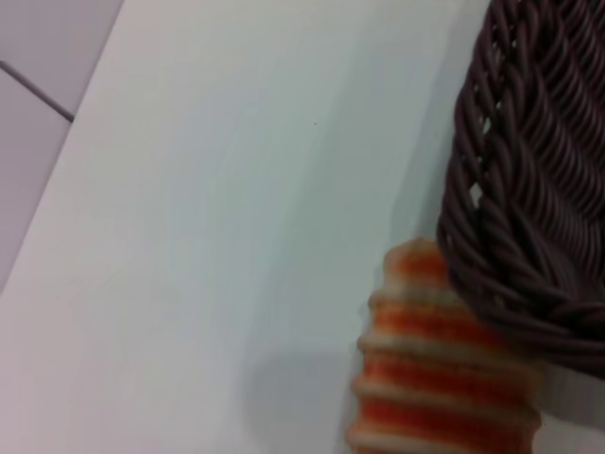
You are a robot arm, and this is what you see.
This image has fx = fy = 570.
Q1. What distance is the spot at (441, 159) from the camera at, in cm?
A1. 24.2 centimeters

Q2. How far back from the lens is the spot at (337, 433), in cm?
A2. 22.1 centimeters

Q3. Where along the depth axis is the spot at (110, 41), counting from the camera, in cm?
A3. 34.5 centimeters

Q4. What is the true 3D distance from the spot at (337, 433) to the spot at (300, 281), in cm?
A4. 6.4 centimeters

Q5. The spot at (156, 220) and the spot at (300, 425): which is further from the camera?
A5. the spot at (156, 220)

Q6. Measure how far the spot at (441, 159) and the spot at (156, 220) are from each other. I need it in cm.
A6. 14.0 centimeters

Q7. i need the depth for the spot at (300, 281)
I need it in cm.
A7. 24.8 centimeters

